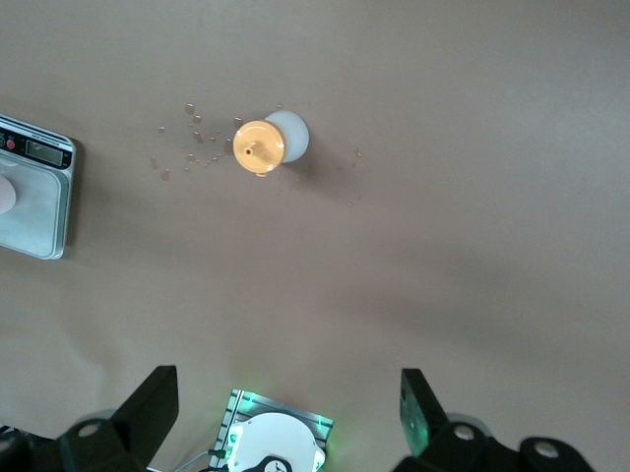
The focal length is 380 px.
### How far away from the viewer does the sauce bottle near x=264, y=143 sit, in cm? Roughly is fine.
39 cm

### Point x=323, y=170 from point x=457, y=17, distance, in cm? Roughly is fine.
26 cm

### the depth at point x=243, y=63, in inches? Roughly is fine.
20 in

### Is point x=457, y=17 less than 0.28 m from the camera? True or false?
false

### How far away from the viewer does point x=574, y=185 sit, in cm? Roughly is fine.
53 cm

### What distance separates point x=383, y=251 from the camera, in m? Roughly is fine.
0.59 m

